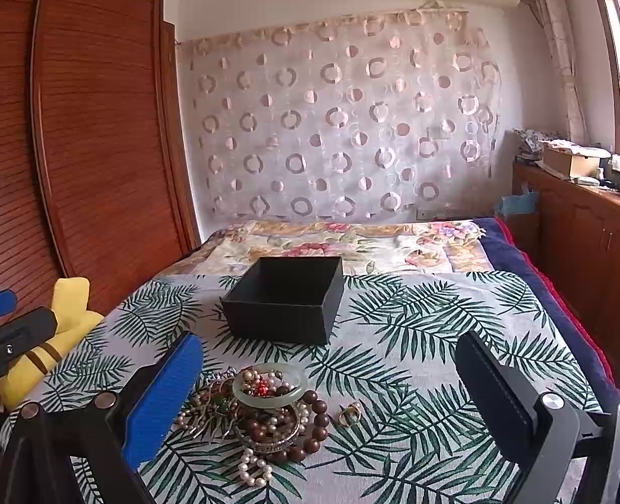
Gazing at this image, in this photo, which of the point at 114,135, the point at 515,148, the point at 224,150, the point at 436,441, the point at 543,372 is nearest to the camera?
the point at 436,441

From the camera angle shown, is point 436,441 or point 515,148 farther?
point 515,148

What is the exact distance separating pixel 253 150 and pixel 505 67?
197.0cm

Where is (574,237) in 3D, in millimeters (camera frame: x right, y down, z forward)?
(1347, -73, 1164)

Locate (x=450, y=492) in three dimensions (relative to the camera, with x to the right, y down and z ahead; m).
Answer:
(0.101, 0.180, 0.161)

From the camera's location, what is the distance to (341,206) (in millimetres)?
2246

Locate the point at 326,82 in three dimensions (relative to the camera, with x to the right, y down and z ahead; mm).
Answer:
(99, -1165, 1916)

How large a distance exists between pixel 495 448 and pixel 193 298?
0.473 meters

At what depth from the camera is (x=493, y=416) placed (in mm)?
70

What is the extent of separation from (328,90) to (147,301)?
1.915 meters

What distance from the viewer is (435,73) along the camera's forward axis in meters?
1.727

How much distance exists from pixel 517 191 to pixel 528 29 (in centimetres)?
129.1

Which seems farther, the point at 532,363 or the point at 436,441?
the point at 532,363

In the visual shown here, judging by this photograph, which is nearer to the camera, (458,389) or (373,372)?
(458,389)

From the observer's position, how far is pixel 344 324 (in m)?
0.386

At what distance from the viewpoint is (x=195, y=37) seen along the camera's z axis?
1922mm

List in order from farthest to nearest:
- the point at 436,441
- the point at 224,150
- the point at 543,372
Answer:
the point at 224,150, the point at 543,372, the point at 436,441

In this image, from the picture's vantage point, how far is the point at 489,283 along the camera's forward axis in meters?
0.412

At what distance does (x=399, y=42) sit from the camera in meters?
1.700

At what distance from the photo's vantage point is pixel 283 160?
219.1 centimetres

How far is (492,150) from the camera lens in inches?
72.37

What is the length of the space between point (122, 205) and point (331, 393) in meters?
1.151

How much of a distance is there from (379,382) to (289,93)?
6.967 ft
